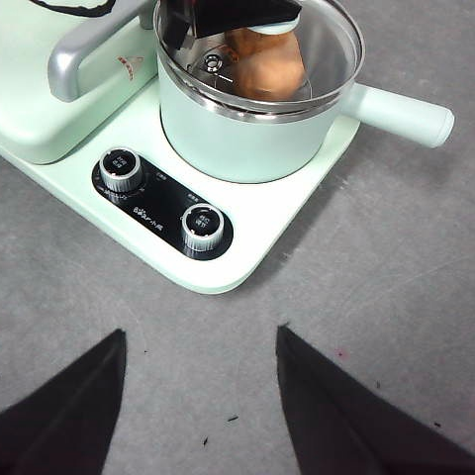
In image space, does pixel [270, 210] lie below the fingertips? No
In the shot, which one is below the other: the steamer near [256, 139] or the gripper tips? The gripper tips
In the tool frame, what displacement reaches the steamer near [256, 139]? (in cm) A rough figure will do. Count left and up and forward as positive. [-4, 2, 22]
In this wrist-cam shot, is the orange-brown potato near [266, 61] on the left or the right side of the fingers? right
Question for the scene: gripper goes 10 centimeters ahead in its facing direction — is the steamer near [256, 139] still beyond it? Yes
